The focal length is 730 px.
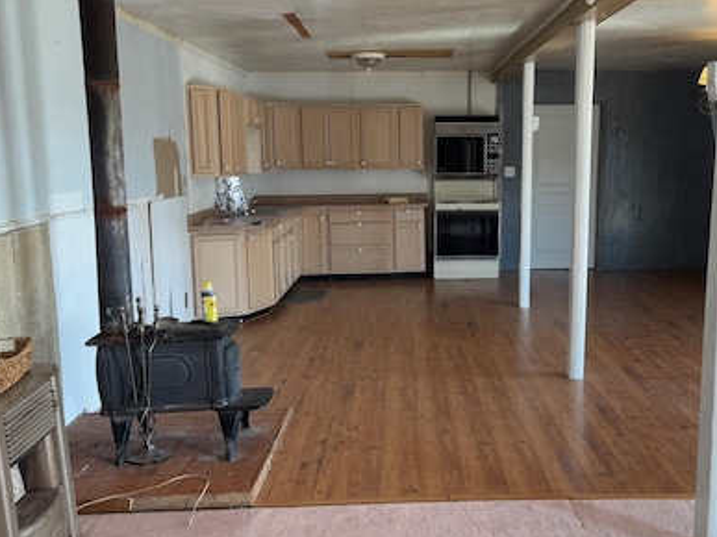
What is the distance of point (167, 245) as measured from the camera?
5.74 meters

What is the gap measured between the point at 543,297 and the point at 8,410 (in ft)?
18.5

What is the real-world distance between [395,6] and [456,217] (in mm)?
3657

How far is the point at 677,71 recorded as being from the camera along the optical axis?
8.39 meters

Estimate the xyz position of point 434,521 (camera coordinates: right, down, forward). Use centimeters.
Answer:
(31, 102, 294)

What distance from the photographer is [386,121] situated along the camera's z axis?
846 centimetres

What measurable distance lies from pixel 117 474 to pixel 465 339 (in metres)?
3.04

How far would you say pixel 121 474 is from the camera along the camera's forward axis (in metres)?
3.40

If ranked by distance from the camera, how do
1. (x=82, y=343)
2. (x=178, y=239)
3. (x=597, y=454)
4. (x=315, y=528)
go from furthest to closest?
(x=178, y=239), (x=82, y=343), (x=597, y=454), (x=315, y=528)

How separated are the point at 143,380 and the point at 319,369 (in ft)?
5.88

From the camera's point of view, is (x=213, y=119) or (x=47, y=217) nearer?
(x=47, y=217)

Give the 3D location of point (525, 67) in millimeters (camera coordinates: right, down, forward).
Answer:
(1435, -1726, 6210)

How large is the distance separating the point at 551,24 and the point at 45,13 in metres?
3.10

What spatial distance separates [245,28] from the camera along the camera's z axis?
572cm

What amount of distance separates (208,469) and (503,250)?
245 inches

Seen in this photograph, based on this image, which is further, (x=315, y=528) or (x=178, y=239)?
(x=178, y=239)

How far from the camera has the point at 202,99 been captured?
641 cm

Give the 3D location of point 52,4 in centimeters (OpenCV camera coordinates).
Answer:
(-155, -135, 397)

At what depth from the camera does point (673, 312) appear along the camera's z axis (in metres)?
6.57

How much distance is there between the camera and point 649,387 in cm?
447

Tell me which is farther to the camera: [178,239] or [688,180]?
[688,180]

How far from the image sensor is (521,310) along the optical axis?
6701mm

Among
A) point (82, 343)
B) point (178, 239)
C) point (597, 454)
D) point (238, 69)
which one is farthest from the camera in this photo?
point (238, 69)
